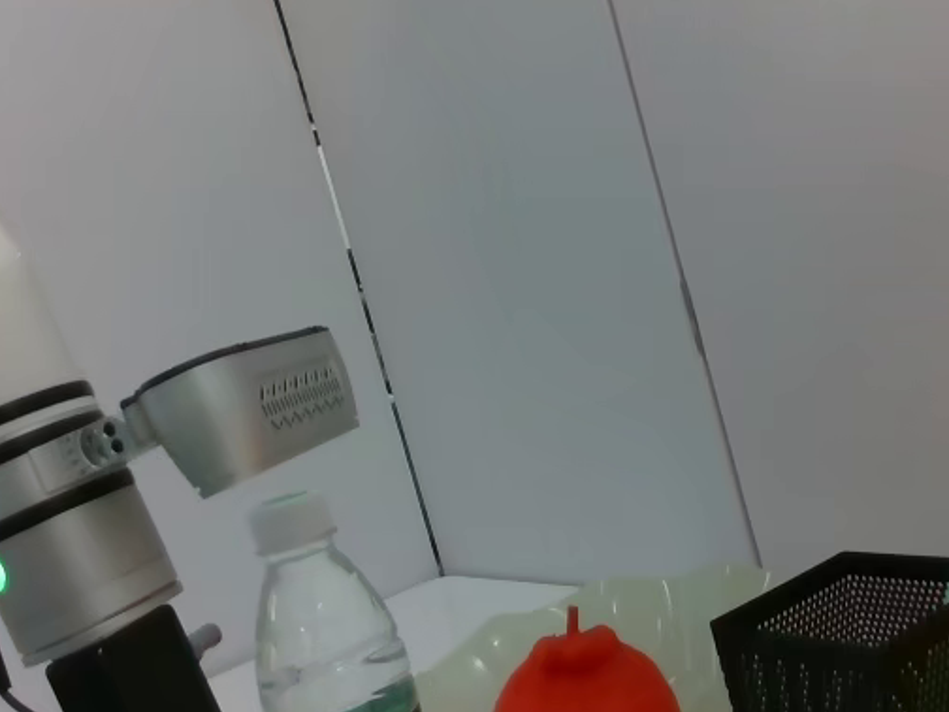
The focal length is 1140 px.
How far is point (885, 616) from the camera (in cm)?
40.1
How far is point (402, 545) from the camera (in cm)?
102.2
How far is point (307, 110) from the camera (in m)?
1.017
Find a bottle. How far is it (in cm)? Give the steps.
Pixel: (334, 669)
Edge pixels: (257, 671), (397, 634)
Span in the image = √((397 − 257)² + (671 − 634)²) = 145 px
Physical span ≈ 5.6 cm
Distance from the camera = focal length × physical span ÷ span in the image = 1140 × 5.6 ÷ 145 = 44.0 cm
